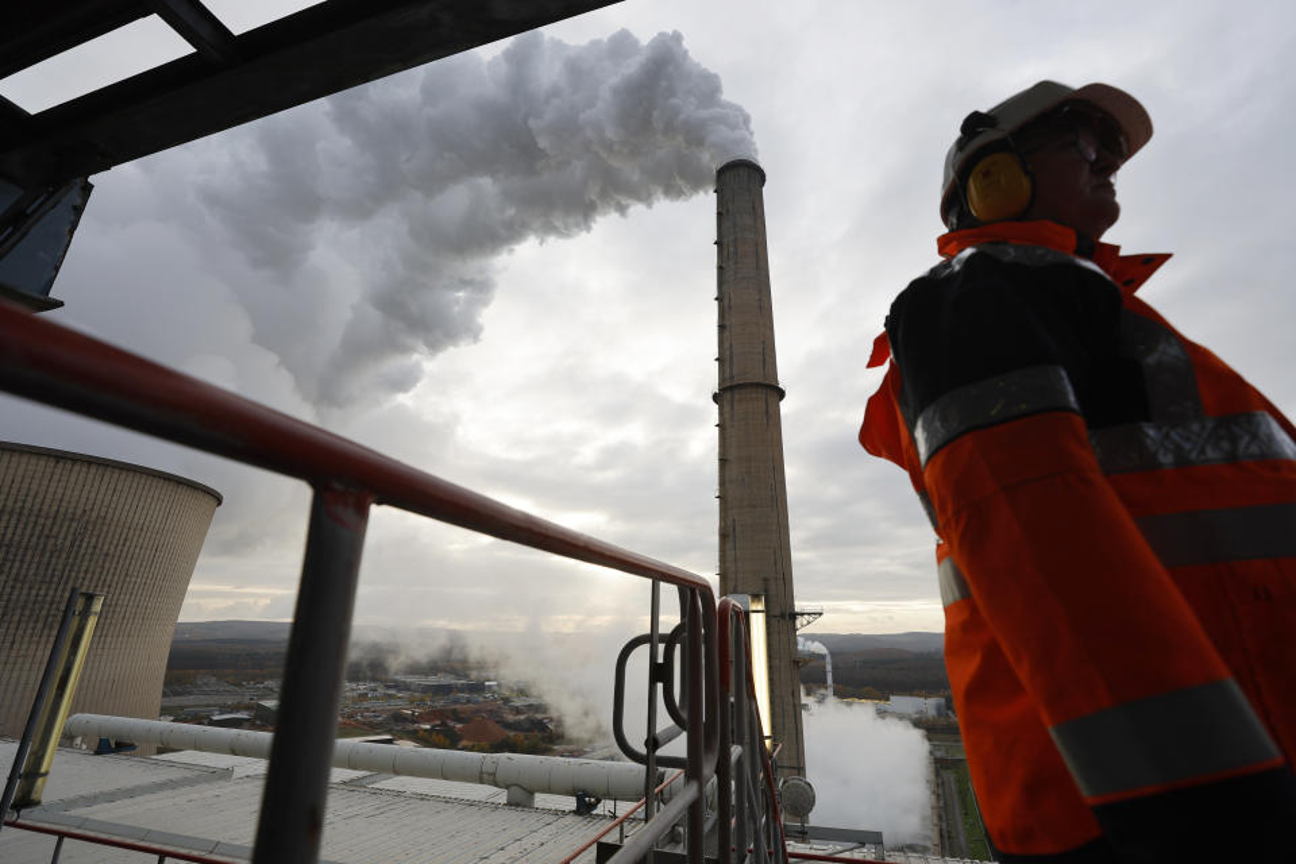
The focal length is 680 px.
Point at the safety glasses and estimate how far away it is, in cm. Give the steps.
Location: (1076, 134)
Edge pixels: (1018, 132), (1125, 141)
Size in pixels = √((1125 - 1018)² + (141 - 132)²) = 107 px
True size ≈ 13.1 cm
Depth = focal length · true size / size in pixels = 680 · 13.1 / 107 = 83.3 cm
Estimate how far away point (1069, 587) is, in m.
0.503
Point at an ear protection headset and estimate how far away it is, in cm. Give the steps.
Location: (995, 176)
Edge pixels: (979, 111), (1005, 218)
Size in pixels = √((1005 - 979)² + (218 - 111)²) = 110 px
True size ≈ 12.9 cm
Depth = focal length · true size / size in pixels = 680 · 12.9 / 110 = 79.7 cm
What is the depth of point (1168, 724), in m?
0.468
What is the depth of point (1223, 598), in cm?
56.5
